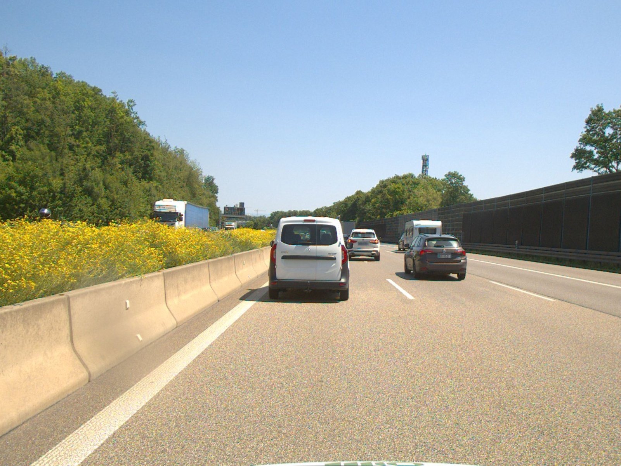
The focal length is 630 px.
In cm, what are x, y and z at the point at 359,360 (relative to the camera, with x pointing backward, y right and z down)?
(-743, 59, 145)

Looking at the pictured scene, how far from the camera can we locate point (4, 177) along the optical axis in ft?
215

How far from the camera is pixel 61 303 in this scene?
601 cm

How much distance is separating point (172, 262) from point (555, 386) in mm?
7641

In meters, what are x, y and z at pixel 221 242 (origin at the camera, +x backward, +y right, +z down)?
(-16.02, -2.26, 0.24)

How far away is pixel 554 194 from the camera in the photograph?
138ft

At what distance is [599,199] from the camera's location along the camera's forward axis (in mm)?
34985

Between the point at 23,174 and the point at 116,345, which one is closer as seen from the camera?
the point at 116,345

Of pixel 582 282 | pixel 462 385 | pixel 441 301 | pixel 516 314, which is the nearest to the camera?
pixel 462 385

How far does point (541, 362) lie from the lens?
7351 mm

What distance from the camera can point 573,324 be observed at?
34.6ft

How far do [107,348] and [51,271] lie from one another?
1003 mm

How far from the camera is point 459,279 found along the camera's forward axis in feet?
67.0

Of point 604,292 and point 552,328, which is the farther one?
point 604,292

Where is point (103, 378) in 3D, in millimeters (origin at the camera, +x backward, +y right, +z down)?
(-6316, -2047, 1376)

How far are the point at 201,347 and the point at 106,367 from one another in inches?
67.3

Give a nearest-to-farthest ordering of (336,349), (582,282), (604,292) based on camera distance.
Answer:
(336,349) < (604,292) < (582,282)

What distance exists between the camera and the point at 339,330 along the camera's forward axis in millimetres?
9635

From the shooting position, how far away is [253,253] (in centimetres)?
2049

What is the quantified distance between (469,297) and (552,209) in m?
30.1

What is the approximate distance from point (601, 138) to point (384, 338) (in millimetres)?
74202

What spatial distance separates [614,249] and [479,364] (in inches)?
1155

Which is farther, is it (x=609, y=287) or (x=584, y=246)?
(x=584, y=246)
